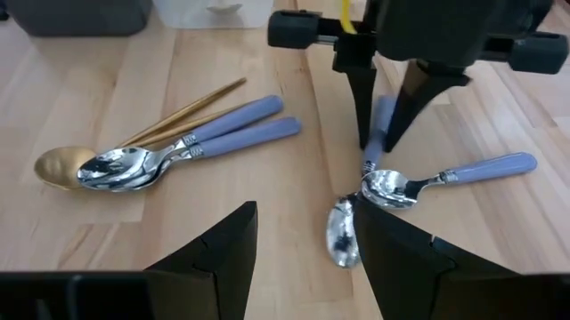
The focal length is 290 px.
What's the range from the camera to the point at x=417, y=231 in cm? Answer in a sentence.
Looking through the camera, the point at x=417, y=231 is about 7.9 centimeters away.
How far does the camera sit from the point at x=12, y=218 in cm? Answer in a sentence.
The range from the camera to the point at x=12, y=218 is 19.4 centimeters.
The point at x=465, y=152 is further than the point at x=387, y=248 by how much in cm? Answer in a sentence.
The extra depth of the point at x=465, y=152 over the point at x=387, y=248 is 16.8 centimeters.
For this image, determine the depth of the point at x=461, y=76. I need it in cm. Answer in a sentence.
In this image, the depth of the point at x=461, y=76 is roughly 18.8 centimeters.
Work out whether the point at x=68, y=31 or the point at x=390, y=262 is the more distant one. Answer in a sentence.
Comparing the point at x=68, y=31 with the point at x=390, y=262, the object at greater depth is the point at x=68, y=31.
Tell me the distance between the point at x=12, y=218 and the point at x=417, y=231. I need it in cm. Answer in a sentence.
The segment joining the point at x=12, y=218 and the point at x=417, y=231 has a length of 25.0 centimeters.
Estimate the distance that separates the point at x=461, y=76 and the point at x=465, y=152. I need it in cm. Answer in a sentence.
The direct distance between the point at x=461, y=76 and the point at x=465, y=152 works out to 8.7 centimeters.
